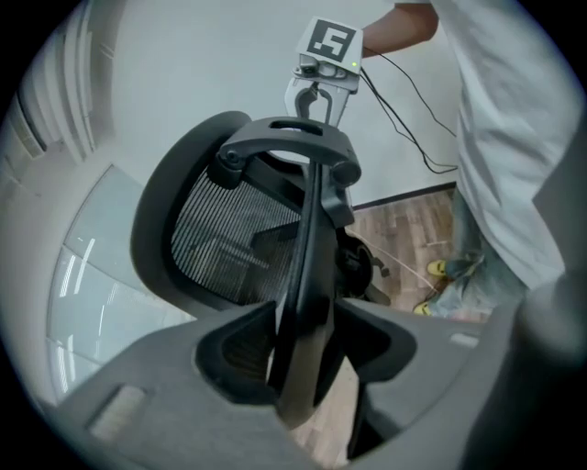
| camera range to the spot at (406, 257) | 80 cm |
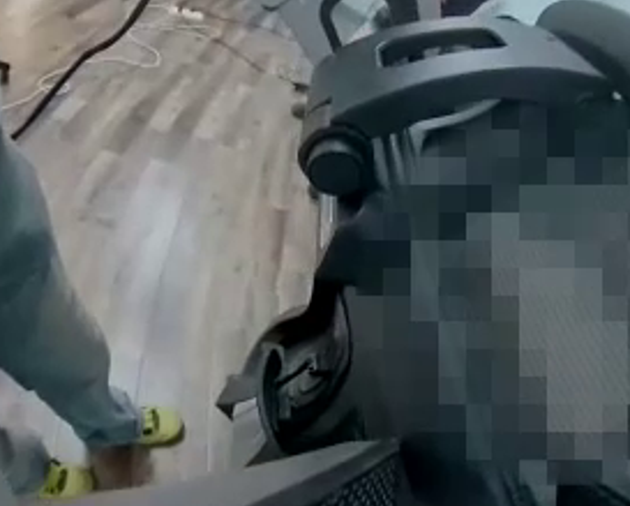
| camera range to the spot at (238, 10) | 289 cm |
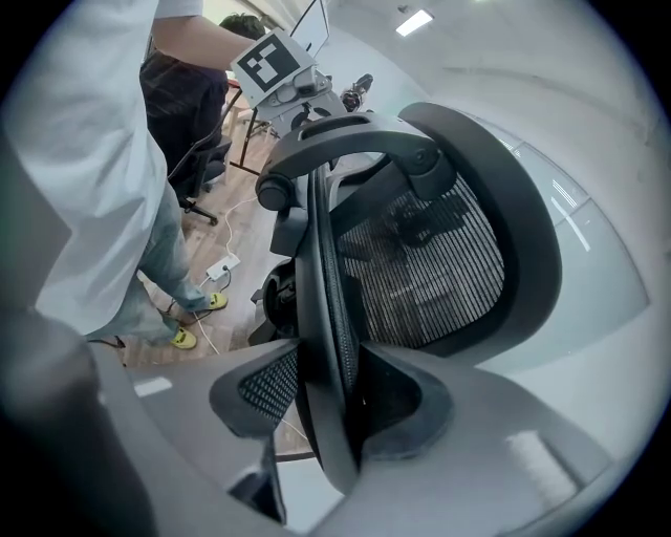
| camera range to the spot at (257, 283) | 106 cm |
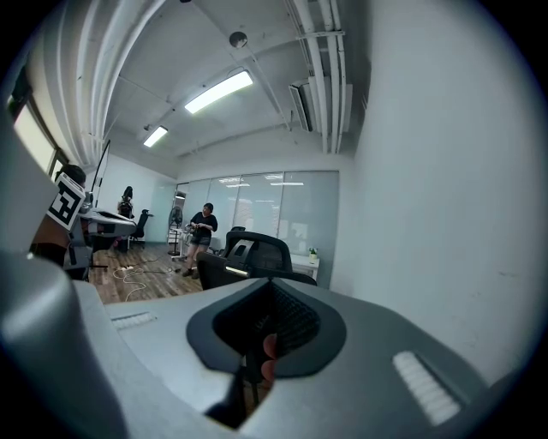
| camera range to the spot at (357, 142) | 181 cm |
